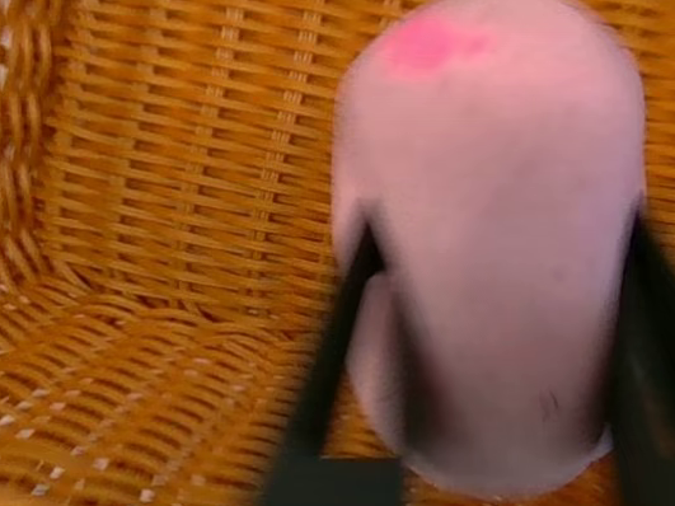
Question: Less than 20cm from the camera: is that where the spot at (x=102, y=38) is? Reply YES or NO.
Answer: NO

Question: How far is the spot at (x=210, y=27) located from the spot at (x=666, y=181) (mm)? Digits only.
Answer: 140

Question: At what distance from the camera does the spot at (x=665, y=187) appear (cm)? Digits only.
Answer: 21.6

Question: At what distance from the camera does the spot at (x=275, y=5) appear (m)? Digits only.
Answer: 0.242

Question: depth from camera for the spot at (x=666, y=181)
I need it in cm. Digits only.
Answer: 21.7

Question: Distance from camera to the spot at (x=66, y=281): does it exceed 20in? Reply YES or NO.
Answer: NO

